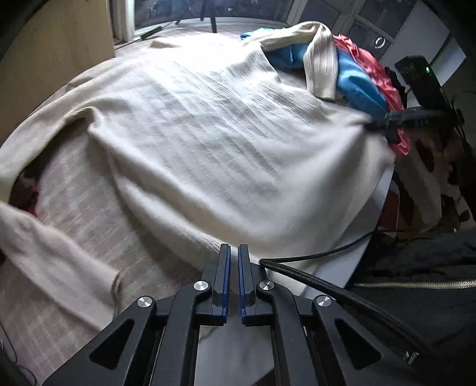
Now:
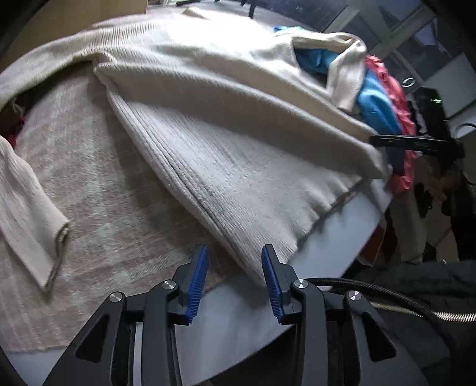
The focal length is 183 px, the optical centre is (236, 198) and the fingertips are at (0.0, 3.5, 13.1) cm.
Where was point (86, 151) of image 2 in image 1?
[113, 207]
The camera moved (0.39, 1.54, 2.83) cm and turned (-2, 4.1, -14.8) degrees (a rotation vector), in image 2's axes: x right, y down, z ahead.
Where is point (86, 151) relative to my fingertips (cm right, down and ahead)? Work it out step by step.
Match in image 1: (113, 207)
Lens distortion: too large to triangulate
Estimated depth ≈ 13.4 cm
Right of the camera ≈ -15.2 cm
Down from the camera ≈ -4.9 cm
Offset = (right, down, depth) - fingertips = (-15.2, -4.9, 13.4) - (0.0, 3.5, 13.1) = (-15.2, -8.4, 0.3) cm
Between the fingers? no
